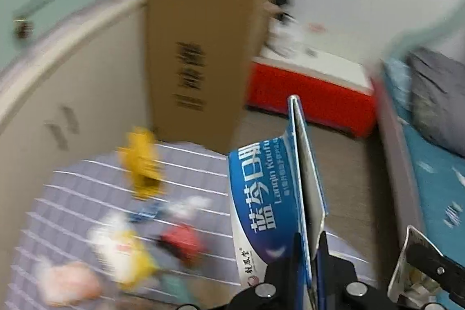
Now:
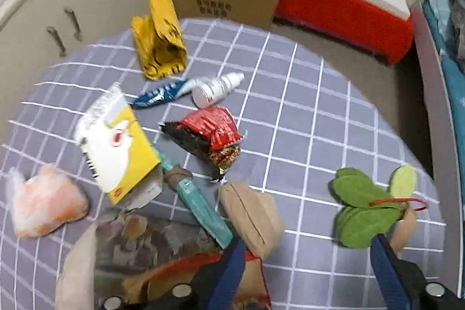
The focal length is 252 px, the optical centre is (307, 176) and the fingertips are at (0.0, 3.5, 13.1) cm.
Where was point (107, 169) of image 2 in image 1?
[122, 268]
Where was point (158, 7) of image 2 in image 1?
[137, 144]
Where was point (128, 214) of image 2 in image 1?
[136, 297]
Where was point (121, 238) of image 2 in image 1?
out of view
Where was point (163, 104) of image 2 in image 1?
[149, 220]
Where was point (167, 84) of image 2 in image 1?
[151, 206]
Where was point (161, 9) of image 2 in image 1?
[140, 146]
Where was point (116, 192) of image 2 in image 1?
[130, 284]
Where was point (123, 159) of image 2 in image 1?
[132, 263]
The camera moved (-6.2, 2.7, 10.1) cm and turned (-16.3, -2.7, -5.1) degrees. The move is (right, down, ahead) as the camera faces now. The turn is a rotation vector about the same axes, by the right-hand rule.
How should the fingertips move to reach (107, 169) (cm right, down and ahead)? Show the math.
Same point in image 1: (122, 268)
Lens distortion: too large to triangulate
Depth ~ 14.9 cm
Right of the camera ~ -15.5 cm
Down from the camera ~ -0.6 cm
Offset = (right, down, depth) - fingertips = (-15.5, -0.6, 14.9) - (0.0, 3.5, 13.1) = (-15.5, -4.1, 1.8) cm
Would the fingertips close on that exact spot? no
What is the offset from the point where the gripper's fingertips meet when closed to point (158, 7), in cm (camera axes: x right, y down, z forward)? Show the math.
Same point in image 1: (137, 144)
Lens distortion: too large to triangulate
Depth ~ 18.1 cm
Right of the camera ~ -15.5 cm
Down from the camera ~ -17.5 cm
Offset = (right, down, depth) - fingertips = (-15.5, -17.5, 18.1) - (0.0, 3.5, 13.1) = (-15.5, -21.0, 5.0) cm
Would the fingertips close on that exact spot? no
